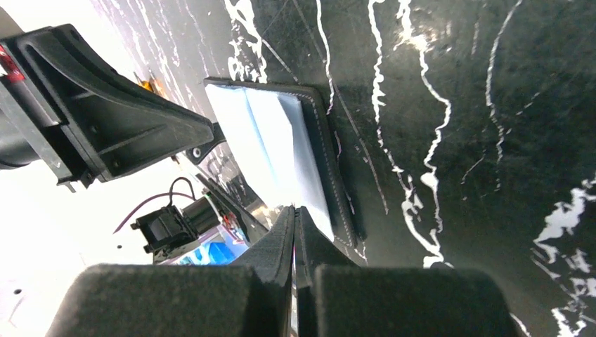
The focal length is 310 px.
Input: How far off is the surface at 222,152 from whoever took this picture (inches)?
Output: 14.1
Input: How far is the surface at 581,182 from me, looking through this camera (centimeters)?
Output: 7.5
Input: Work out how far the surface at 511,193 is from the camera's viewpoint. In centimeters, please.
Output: 9.1
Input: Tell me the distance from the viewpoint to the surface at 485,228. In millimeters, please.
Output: 106
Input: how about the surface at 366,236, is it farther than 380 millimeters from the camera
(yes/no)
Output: No
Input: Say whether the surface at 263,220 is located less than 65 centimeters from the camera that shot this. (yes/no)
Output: Yes
